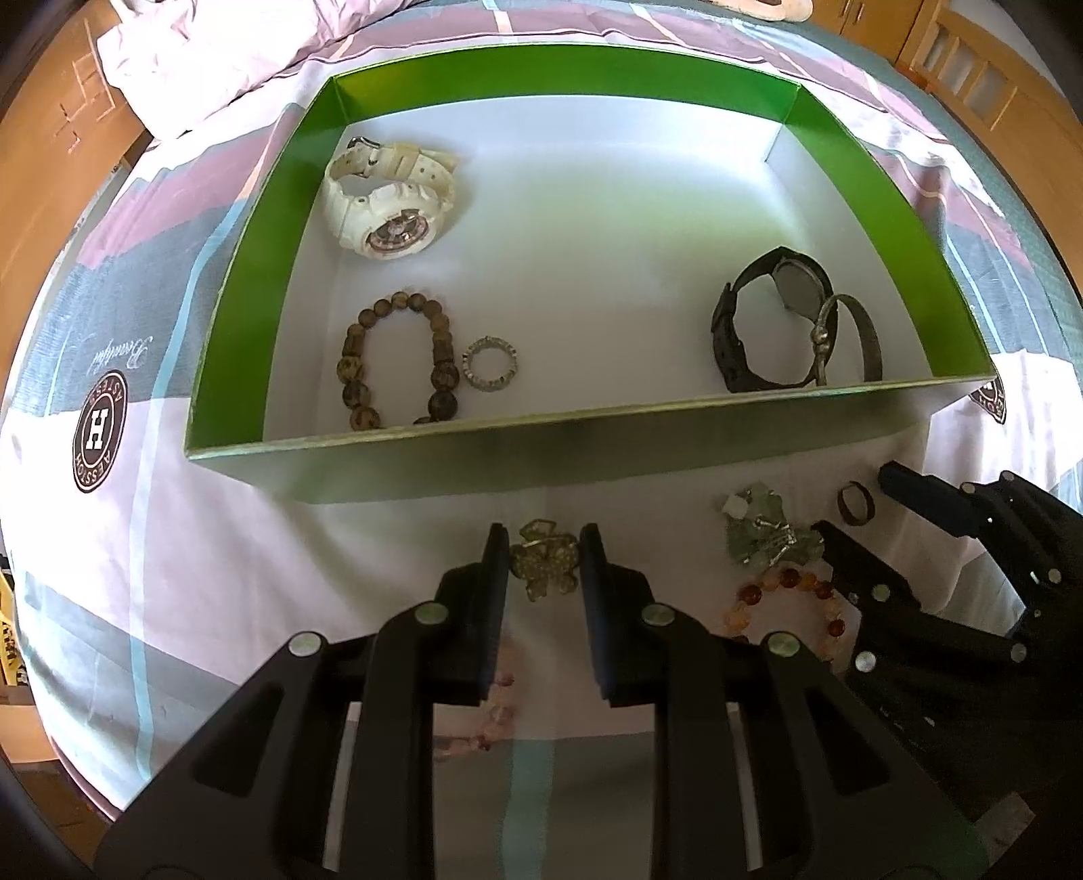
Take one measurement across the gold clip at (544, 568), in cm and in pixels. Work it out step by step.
True span ≈ 2.5 cm
Opposite edges: (544, 519), (544, 596)
Span in the image = 596 - 519 = 77 px
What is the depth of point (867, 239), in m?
0.150
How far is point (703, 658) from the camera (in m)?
0.063
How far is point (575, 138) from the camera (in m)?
0.202
